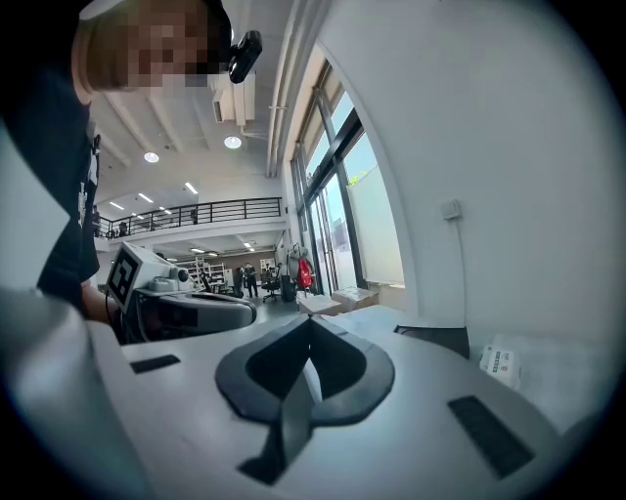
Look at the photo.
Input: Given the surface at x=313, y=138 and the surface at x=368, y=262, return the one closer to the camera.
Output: surface at x=368, y=262
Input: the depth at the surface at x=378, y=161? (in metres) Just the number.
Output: 0.96
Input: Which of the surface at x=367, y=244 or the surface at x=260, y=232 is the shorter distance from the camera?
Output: surface at x=367, y=244
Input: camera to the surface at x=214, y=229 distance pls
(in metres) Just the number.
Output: 4.41
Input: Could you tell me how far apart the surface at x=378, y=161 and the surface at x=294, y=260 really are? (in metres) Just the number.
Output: 2.67
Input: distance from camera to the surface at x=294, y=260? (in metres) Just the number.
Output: 3.29
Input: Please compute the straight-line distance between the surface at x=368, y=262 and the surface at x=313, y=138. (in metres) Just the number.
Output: 3.19
